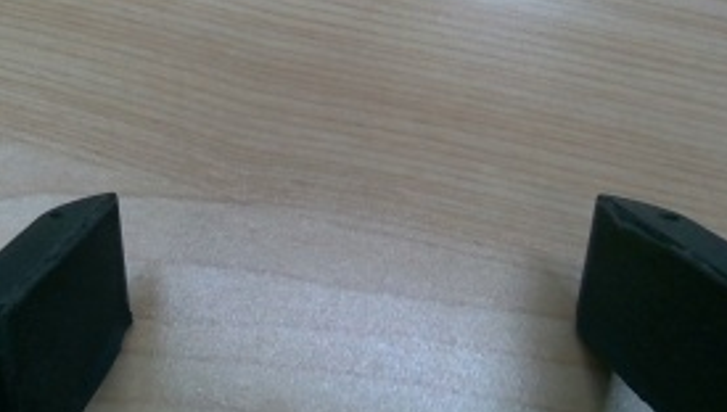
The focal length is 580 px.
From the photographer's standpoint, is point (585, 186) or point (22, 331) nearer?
point (22, 331)

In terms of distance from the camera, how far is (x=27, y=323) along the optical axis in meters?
0.06

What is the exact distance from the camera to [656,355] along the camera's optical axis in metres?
0.08

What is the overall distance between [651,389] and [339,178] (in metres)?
0.06

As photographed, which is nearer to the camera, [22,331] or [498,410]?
[22,331]

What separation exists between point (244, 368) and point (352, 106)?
0.193 ft

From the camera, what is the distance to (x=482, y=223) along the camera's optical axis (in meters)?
0.12

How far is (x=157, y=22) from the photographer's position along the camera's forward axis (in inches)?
5.12

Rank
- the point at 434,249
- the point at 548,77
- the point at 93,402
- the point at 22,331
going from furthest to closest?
the point at 548,77
the point at 434,249
the point at 93,402
the point at 22,331

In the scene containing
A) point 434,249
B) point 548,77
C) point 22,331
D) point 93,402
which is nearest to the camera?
point 22,331

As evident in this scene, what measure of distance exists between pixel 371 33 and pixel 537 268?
2.53 inches

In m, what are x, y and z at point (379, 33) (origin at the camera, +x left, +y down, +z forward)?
(-0.003, -0.041, 0.135)

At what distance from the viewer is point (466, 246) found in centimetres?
11.4

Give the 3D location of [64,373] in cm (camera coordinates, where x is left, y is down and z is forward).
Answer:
(3.7, 2.1, 6.8)

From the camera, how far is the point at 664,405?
7.9cm

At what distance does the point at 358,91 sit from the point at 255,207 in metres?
0.04

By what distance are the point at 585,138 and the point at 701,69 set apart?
1.43 inches

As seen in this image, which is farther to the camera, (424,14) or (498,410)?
(424,14)

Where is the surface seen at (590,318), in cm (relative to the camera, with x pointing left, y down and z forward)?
(-3.9, 1.9, 10.5)

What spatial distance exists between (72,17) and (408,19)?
0.262 feet

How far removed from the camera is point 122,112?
0.389ft

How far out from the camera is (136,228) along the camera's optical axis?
0.11 metres

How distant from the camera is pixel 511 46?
0.14m
